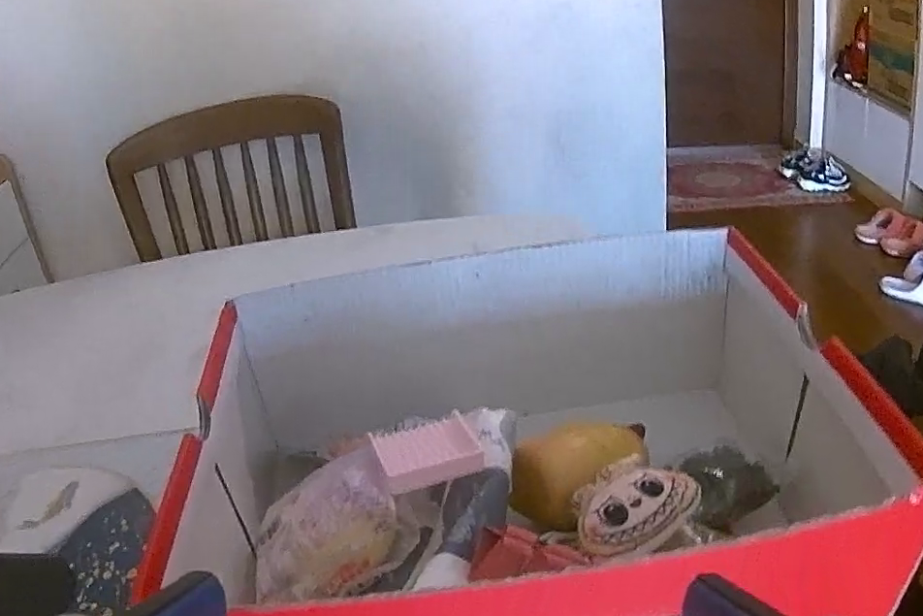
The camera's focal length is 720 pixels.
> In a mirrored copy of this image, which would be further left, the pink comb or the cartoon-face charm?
the cartoon-face charm
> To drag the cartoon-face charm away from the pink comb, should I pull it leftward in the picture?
no
